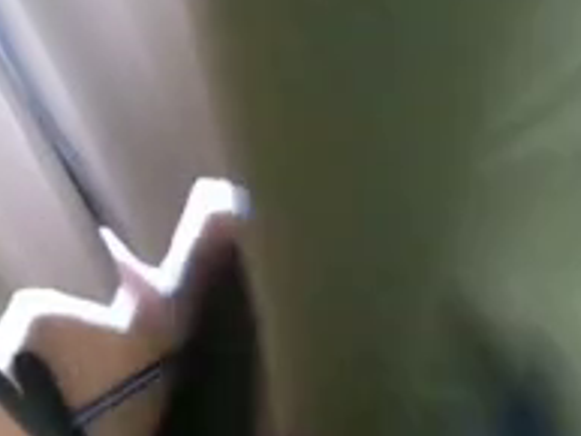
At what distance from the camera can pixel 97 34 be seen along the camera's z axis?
0.944 m

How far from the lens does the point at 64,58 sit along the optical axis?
0.922 meters

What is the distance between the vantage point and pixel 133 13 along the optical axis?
3.139ft

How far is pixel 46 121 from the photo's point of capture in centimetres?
97.3

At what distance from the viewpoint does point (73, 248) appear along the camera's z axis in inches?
44.13

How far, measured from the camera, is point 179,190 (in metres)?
1.202
